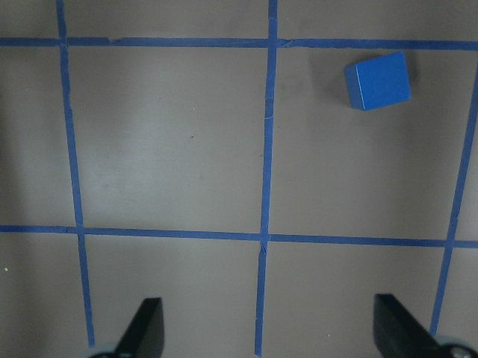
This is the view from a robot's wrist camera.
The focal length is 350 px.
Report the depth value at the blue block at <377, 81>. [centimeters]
Maybe 35.3 cm.
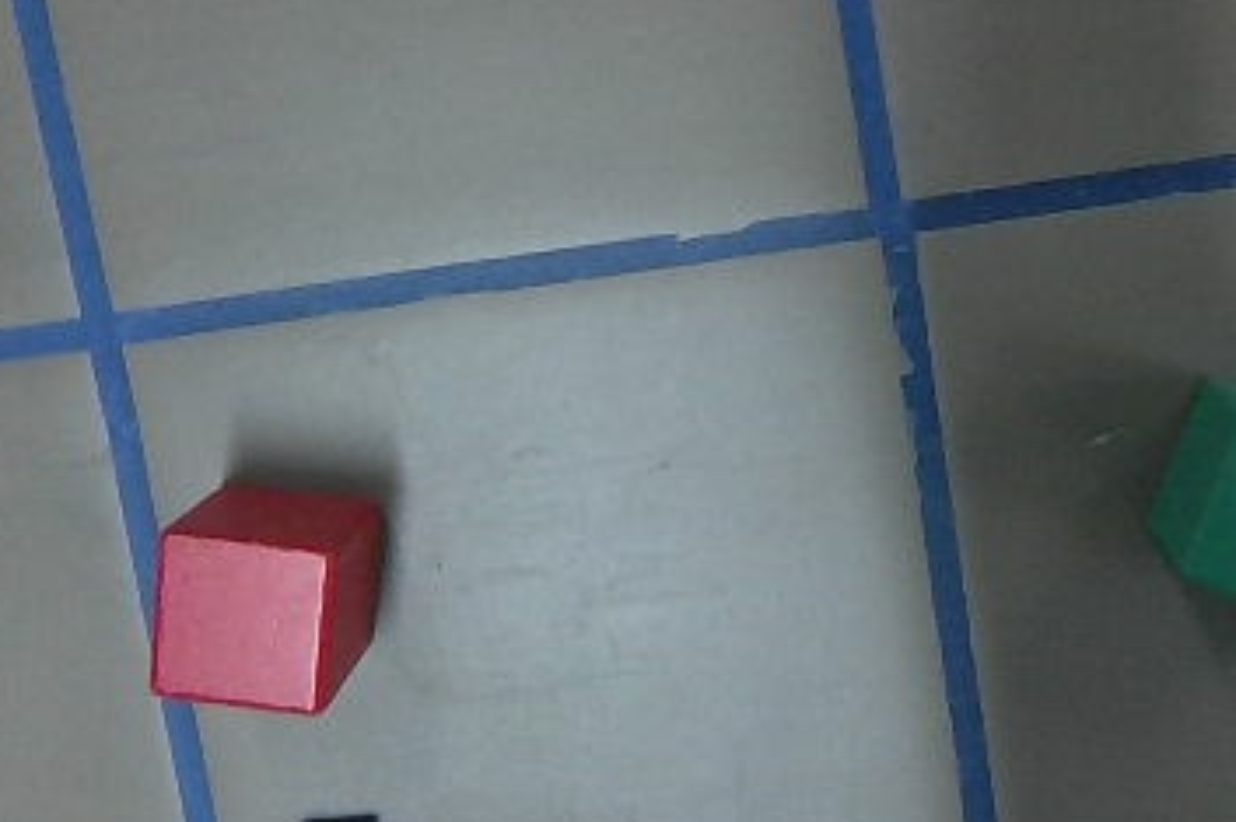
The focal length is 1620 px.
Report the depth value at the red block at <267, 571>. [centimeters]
Maybe 44.5 cm.
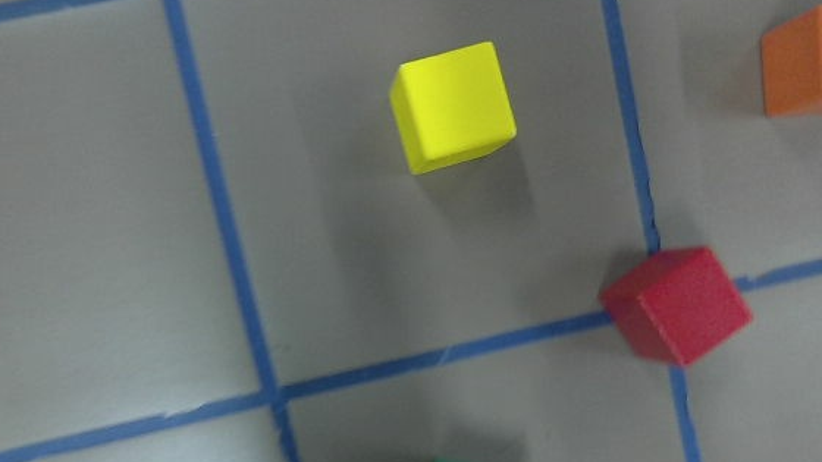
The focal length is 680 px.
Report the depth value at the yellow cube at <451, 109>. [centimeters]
Maybe 34.3 cm.
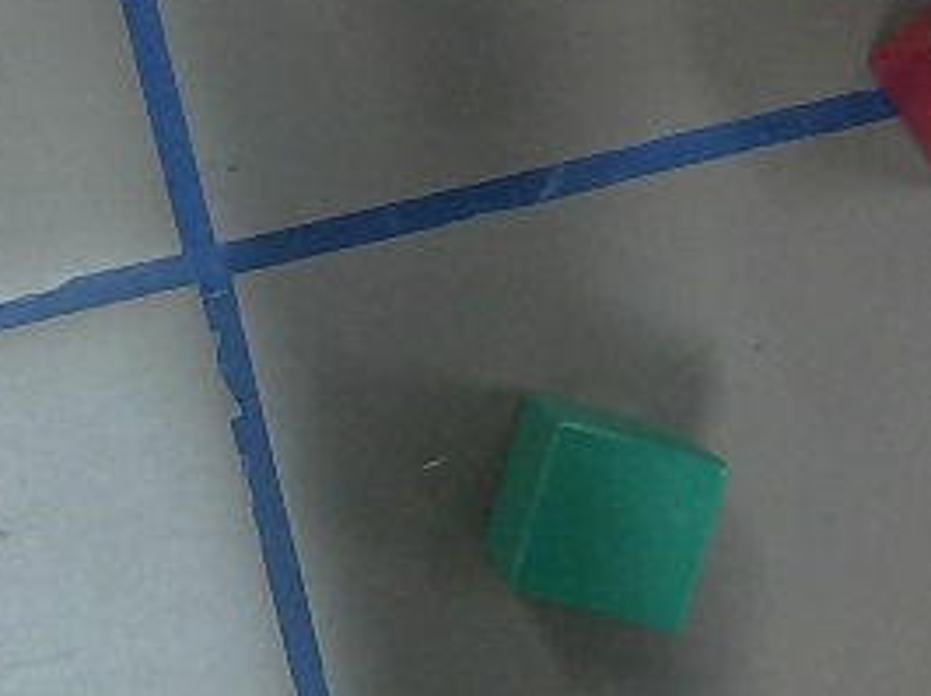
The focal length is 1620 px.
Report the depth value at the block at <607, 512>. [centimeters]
Maybe 43.8 cm.
